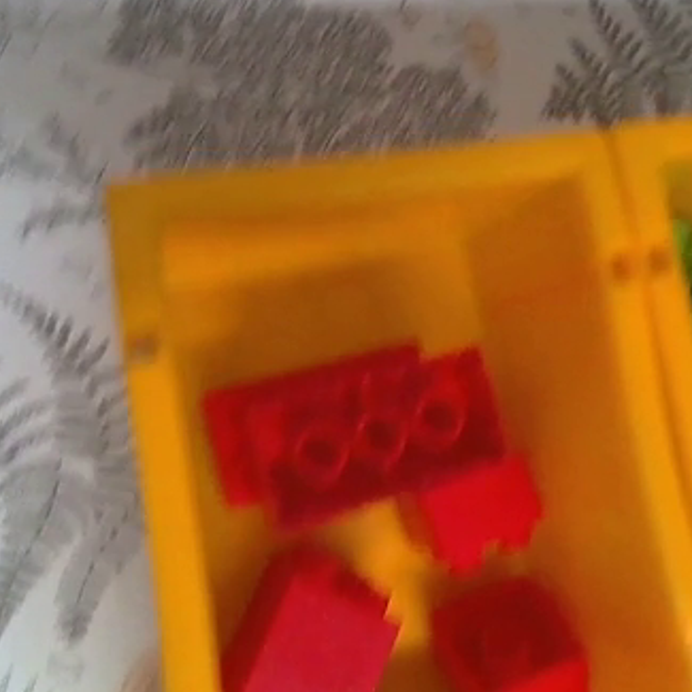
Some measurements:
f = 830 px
> Based on this camera view, which vertical direction (up or down) moves the gripper toward the red lego at (509, 656)?
down
> Relative to the gripper, is the red lego at (509, 656) on the right? (Y/N)
Y
